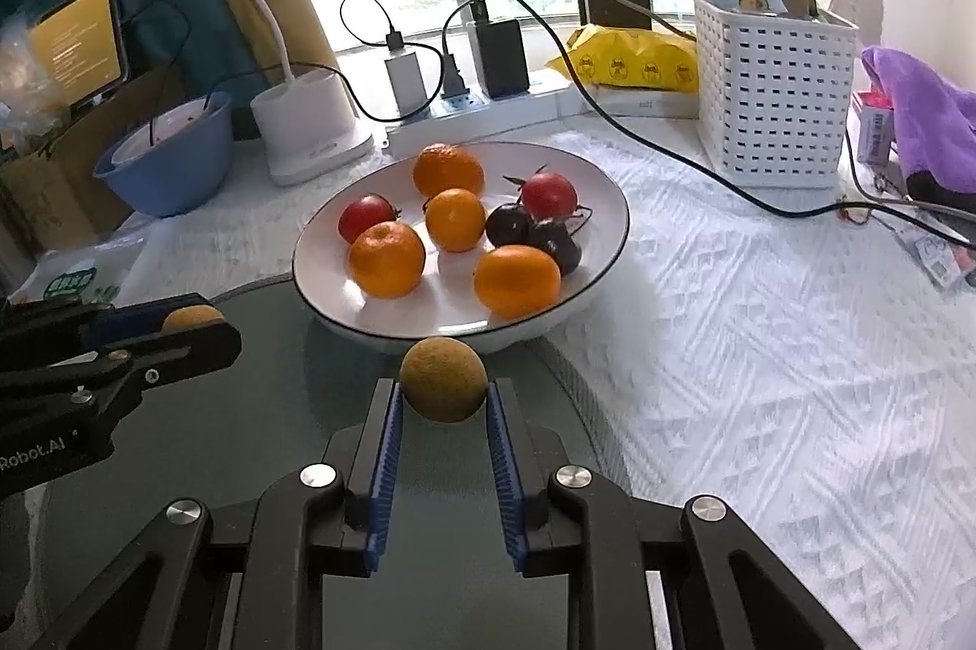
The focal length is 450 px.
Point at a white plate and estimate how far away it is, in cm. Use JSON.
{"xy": [442, 304], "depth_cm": 21.7}
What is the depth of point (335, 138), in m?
0.41
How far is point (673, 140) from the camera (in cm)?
30.1
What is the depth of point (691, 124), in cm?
31.5
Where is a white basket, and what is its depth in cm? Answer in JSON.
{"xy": [775, 77], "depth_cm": 18.9}
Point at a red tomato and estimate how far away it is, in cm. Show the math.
Position in the image: (373, 209)
Edges: (338, 231), (388, 202)
Span in the image = sqrt((388 - 338)^2 + (231 - 202)^2) = 58 px
True span: about 3.4 cm
Distance from the camera = focal length * true span / span in the image = 450 * 3.4 / 58 = 26.4 cm
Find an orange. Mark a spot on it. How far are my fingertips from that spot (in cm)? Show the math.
Where the fingertips would meet: pixel (445, 396), depth: about 12.9 cm
Orange: pixel (385, 259), depth: about 21.0 cm
Forward = object depth - fingertip depth = 21.0 - 12.9 = 8.1 cm
Right of the fingertips: about -2.7 cm
Down from the fingertips: about -4.3 cm
Straight-line distance = sqrt(forward^2 + right^2 + down^2) = sqrt(8.1^2 + (-2.7)^2 + (-4.3)^2) = 9.6 cm
